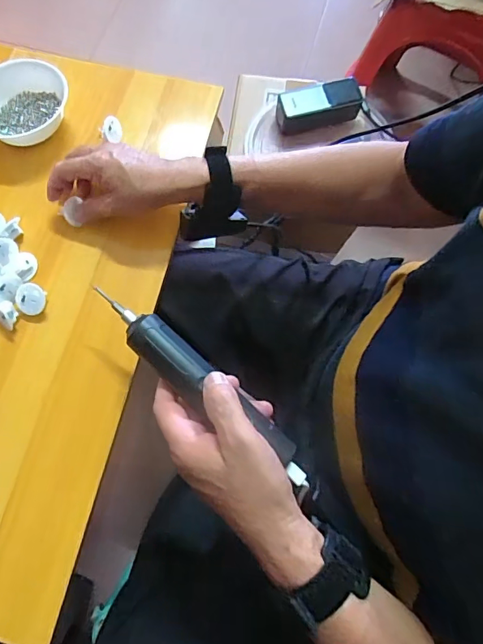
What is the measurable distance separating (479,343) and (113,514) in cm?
79.5

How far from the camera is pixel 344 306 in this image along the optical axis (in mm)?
504

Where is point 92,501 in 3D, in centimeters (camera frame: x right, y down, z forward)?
(-13.8, 15.7, 41.9)

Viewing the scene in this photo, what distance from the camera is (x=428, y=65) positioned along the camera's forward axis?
3.247ft

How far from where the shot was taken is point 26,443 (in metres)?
0.42

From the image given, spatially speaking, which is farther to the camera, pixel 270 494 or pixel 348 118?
pixel 348 118

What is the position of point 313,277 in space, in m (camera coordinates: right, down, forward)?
(0.079, -0.056, 0.520)

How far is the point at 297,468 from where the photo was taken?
0.38 metres

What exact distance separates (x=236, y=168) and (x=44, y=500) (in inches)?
14.00

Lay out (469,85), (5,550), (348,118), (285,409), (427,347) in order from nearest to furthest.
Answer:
(427,347)
(5,550)
(285,409)
(348,118)
(469,85)

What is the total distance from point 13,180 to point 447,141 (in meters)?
0.46

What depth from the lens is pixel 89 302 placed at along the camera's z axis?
0.45 meters

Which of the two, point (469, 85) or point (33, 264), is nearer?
point (33, 264)

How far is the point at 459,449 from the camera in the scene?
0.28 meters

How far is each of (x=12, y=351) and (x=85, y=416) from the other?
10.1 cm

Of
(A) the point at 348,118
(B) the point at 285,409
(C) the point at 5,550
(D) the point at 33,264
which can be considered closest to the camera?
(C) the point at 5,550

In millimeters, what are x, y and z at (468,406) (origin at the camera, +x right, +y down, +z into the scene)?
(123, 42, 278)

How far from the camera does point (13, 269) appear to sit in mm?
433

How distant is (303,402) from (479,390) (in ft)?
0.79

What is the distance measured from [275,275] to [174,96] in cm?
26.5

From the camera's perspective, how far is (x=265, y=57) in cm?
142.6

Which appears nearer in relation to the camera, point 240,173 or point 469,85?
point 240,173

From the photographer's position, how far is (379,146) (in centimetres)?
41.2
